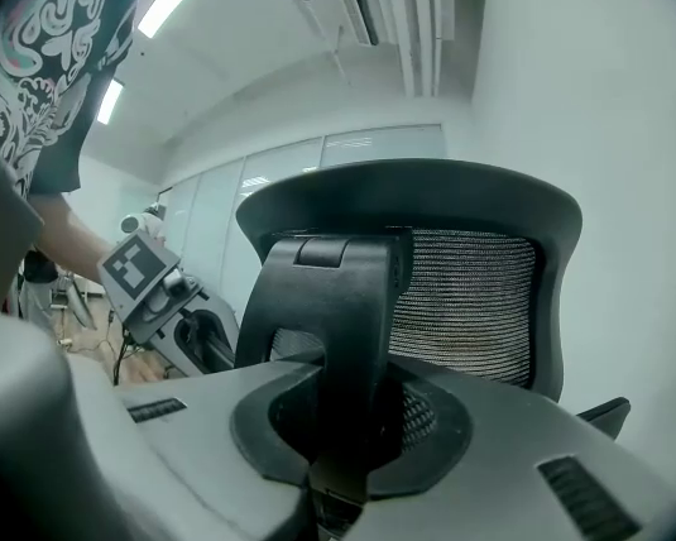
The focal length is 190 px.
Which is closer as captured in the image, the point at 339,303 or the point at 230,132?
the point at 339,303

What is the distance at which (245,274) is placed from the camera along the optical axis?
1.829 metres

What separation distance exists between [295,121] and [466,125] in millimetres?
1724

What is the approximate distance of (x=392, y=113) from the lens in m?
1.307

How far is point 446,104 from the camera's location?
1112 mm

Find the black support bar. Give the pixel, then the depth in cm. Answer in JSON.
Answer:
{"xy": [340, 321], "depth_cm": 8.1}

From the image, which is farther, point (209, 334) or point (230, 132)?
point (230, 132)

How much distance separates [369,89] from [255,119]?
1522 mm

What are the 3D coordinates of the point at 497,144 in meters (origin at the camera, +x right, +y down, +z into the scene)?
(0.911, -0.716, 0.735)

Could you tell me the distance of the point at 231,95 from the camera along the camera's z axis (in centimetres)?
197.4

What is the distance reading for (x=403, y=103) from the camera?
1.262 m

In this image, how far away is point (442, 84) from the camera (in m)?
1.103

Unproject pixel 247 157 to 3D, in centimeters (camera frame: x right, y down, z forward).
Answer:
(-112.0, -131.5, 196.1)

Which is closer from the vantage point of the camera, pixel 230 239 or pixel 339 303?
pixel 339 303

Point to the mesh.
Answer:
(460, 296)

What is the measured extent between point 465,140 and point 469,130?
116 mm

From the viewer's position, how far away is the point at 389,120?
1317 mm

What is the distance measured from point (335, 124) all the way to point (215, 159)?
1.838 m

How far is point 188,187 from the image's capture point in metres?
2.469
